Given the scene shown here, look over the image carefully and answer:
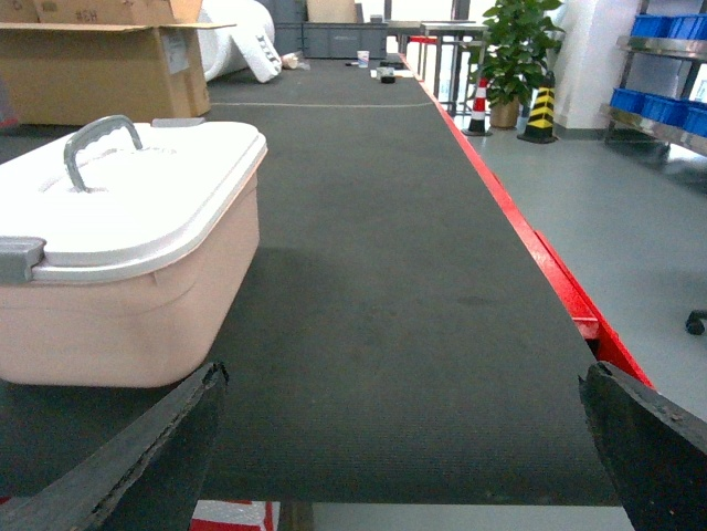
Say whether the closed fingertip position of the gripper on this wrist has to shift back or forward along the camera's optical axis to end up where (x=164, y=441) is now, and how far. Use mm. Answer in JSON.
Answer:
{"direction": "back", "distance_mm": 24}

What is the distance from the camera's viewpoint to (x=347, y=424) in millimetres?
360

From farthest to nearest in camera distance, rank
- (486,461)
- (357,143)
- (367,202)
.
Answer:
(357,143)
(367,202)
(486,461)

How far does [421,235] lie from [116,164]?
0.398 meters

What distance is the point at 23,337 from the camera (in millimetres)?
331

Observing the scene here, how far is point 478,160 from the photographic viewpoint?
37.99 inches

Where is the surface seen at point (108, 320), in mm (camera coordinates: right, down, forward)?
(-180, 32, 316)

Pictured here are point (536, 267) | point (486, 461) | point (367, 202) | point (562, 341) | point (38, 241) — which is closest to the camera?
point (38, 241)

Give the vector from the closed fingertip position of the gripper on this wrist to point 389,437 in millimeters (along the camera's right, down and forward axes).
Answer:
(14, 106, 250)

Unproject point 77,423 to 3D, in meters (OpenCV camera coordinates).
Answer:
(-0.230, 0.120, 0.357)

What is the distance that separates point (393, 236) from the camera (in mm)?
645

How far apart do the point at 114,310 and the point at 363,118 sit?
113.2 centimetres

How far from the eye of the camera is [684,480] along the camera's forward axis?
71 millimetres

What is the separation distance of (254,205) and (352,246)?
0.505 ft

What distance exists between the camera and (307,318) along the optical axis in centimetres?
47.2

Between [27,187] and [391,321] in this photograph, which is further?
[391,321]

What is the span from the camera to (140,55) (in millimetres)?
1102

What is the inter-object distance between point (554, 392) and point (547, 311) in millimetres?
123

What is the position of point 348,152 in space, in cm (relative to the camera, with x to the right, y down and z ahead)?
(-2.8, -28.4, 101.9)

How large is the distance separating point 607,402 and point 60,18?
4.783 ft

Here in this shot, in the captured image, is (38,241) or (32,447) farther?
(32,447)

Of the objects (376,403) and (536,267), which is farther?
(536,267)

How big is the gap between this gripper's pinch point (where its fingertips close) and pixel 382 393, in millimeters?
294

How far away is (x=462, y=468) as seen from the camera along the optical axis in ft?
1.104

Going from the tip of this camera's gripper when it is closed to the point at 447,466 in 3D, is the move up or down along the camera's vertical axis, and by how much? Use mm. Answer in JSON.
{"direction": "down", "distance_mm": 123}

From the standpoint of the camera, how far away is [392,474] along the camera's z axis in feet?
1.100

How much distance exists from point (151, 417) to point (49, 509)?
21 mm
